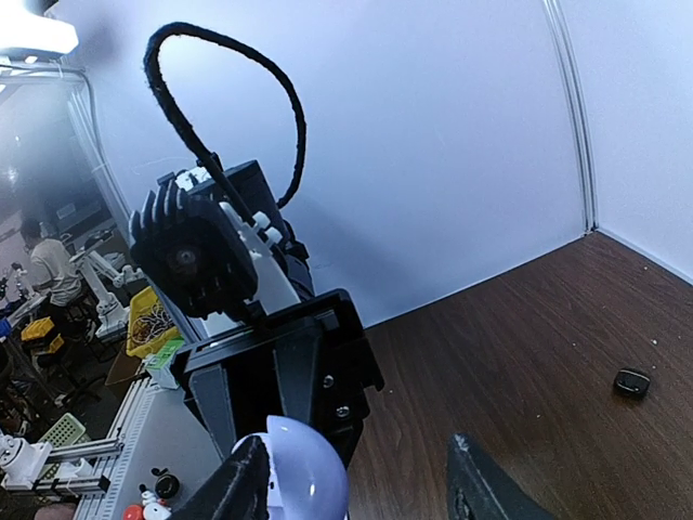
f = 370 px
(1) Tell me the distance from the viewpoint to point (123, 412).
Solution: 75.5 centimeters
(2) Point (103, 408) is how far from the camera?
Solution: 221.8 centimeters
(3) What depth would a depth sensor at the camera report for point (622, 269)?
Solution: 61.2 centimeters
